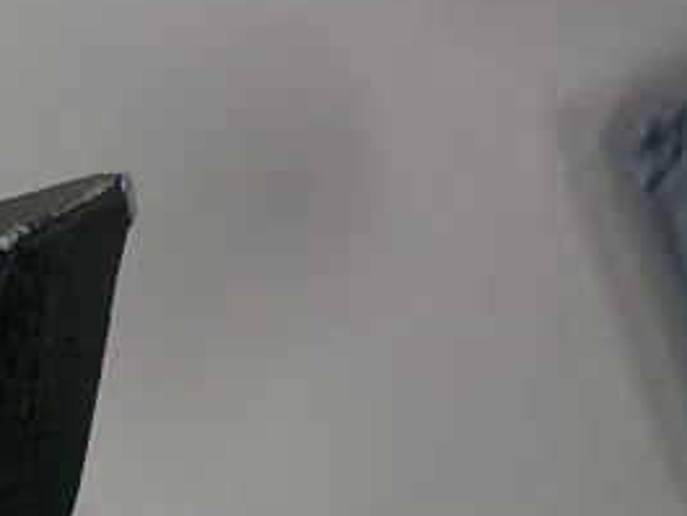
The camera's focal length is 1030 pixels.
Operator: Is it the case that the surface at <501, 234> is closer to the camera than the surface at <1, 462>?
Robot: No.
Operator: Estimate the camera's range to the surface at <584, 278>.
Robot: 17.4 centimetres.
Operator: Give me the depth of the surface at <589, 105>.
Robot: 17.3 centimetres.
Operator: What is the depth value of the surface at <312, 130>?
Robot: 16.6 centimetres.
Operator: So how far away from us is the surface at <462, 123> in this picture?
Robot: 17.1 centimetres.
Operator: How far does the surface at <592, 175> lie from the point of view of this shot?
Robot: 17.4 centimetres.
Operator: Next, the distance between the surface at <589, 105> and the surface at <312, 130>.
Robot: 4.8 centimetres.
